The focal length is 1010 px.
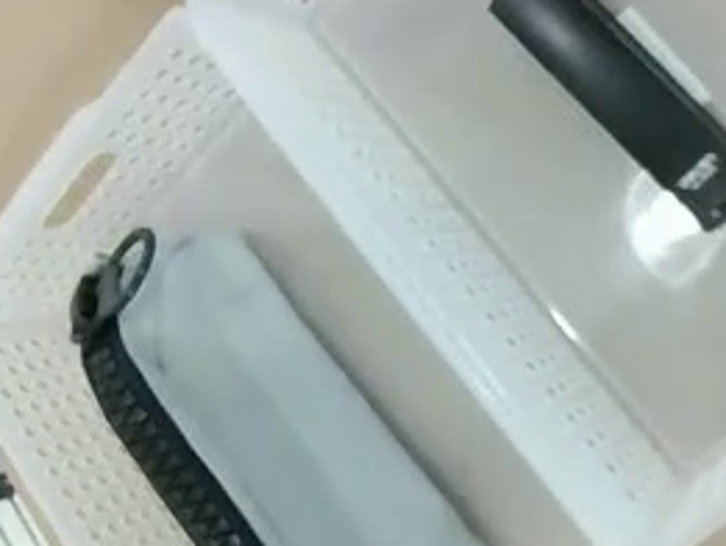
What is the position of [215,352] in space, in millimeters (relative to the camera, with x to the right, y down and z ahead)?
(-65, 34, 441)

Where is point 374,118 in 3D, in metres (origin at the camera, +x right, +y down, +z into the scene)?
(0.004, -0.067, 0.434)

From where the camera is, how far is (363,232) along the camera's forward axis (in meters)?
0.364

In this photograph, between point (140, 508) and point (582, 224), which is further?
point (140, 508)

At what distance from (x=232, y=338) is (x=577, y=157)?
0.563 ft

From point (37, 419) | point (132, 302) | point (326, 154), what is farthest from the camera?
point (37, 419)

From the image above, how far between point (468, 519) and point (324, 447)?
70mm

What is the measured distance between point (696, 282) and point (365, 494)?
0.536ft

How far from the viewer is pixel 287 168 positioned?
464mm

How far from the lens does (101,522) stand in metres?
0.460

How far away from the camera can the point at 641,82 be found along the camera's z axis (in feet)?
1.127

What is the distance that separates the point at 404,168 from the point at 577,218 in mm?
74

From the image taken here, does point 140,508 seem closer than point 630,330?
No

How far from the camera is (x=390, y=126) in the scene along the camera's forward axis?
437 mm

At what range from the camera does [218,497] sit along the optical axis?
1.241 feet

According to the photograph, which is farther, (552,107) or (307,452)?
(307,452)

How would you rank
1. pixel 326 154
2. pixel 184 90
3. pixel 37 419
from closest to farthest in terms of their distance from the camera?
pixel 326 154 < pixel 184 90 < pixel 37 419

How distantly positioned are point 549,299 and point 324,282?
107 millimetres

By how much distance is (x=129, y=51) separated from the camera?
51.0 cm

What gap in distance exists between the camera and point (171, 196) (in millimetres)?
497

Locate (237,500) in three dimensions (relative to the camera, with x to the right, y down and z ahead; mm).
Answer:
(-50, 88, 386)

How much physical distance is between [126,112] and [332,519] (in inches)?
7.72

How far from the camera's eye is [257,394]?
0.442 meters
